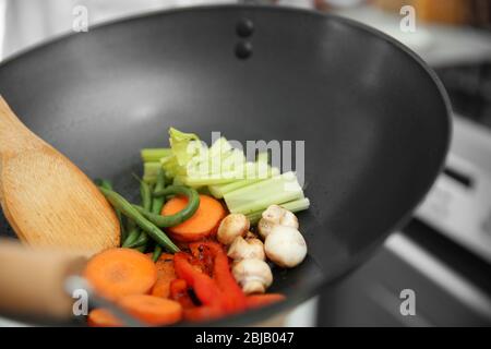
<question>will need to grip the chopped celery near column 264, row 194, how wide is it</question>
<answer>About 1.7 centimetres.</answer>
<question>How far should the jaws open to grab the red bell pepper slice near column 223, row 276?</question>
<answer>About 1.0 centimetres.</answer>
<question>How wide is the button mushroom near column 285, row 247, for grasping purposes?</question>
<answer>About 2.6 centimetres.</answer>
